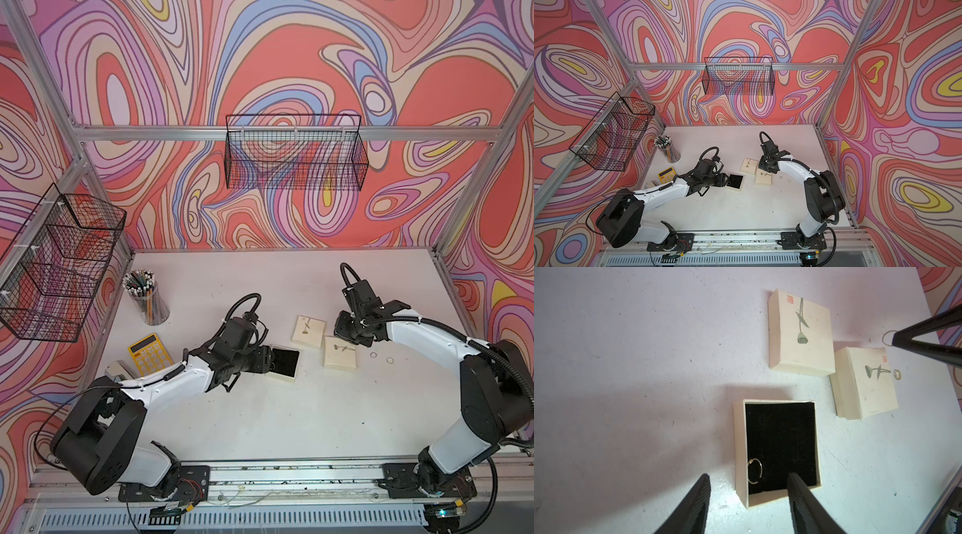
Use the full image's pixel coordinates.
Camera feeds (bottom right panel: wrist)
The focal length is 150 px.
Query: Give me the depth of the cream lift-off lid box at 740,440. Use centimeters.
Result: Roughly 14.0cm.
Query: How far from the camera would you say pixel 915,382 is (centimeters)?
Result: The depth is 32.2cm.
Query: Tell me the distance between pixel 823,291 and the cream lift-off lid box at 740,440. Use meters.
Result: Around 0.260m.
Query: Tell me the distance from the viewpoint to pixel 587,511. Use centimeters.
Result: That's 10.8cm.
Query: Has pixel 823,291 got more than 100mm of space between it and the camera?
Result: yes
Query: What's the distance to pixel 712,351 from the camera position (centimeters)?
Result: Around 15.7cm.
